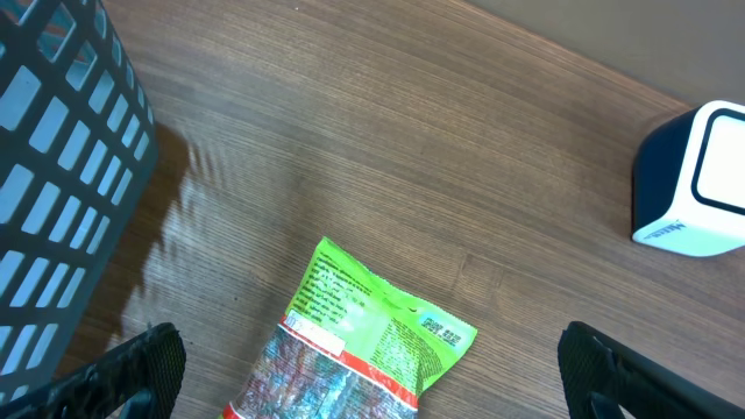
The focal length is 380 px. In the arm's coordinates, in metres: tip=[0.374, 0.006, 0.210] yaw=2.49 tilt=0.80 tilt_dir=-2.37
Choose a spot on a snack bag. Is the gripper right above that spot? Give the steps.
Snack bag: at (366, 343)
Going straight down, the gripper lands at: (332, 341)
Gap right in the picture ≈ 0.023 m
Gap up in the picture ≈ -0.001 m
Picture right, in the arm's axes = (cos(yaw), sin(yaw)) = (cos(2.49), sin(2.49)) = (-0.795, 0.606)
Picture up, in the arm's axes = (-sin(yaw), cos(yaw)) = (-0.606, -0.795)
Move = gap right × picture right + gap up × picture up = 0.023 × (-0.795, 0.606) + (-0.001) × (-0.606, -0.795) = (-0.018, 0.015) m
New position = tip + move = (0.374, 0.006) + (-0.018, 0.015) = (0.356, 0.021) m
Length of the move = √((-0.018)² + 0.015²) = 0.023 m
Lined up (within 0.02 m)? 0.023 ≥ 0.02, so no
